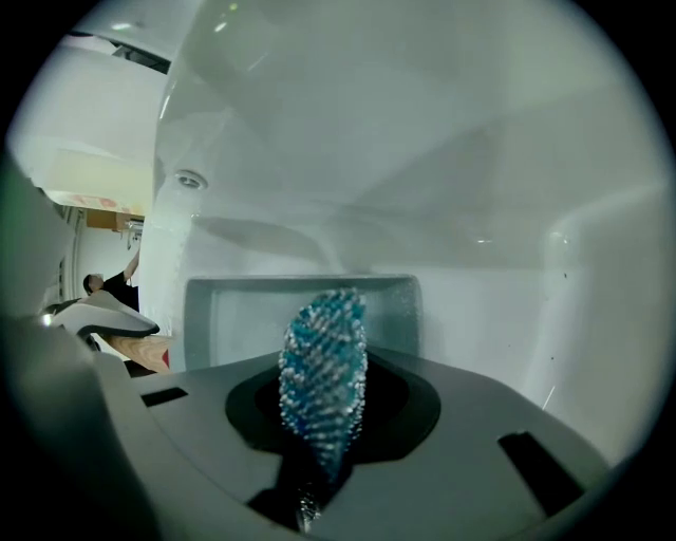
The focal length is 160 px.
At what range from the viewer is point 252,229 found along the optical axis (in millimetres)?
170

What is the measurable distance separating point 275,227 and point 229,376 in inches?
5.61

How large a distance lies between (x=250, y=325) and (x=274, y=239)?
96 millimetres

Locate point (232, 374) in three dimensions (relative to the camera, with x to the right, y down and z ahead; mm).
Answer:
(-49, 50, 58)

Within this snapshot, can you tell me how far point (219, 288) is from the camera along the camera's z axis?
0.137m

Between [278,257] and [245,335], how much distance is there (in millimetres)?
93

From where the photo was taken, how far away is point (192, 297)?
116 millimetres

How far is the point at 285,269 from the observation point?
0.586 feet

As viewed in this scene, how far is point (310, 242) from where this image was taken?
0.530ft

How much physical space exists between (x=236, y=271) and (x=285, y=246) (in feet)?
0.279

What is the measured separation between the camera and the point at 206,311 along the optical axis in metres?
0.131

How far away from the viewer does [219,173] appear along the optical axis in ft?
0.283

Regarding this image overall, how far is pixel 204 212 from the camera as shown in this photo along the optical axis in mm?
142

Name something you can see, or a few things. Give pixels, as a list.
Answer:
- blue-and-white mesh scrubber (323,370)

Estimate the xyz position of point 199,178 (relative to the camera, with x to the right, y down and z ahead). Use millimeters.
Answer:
(-100, -65, 84)
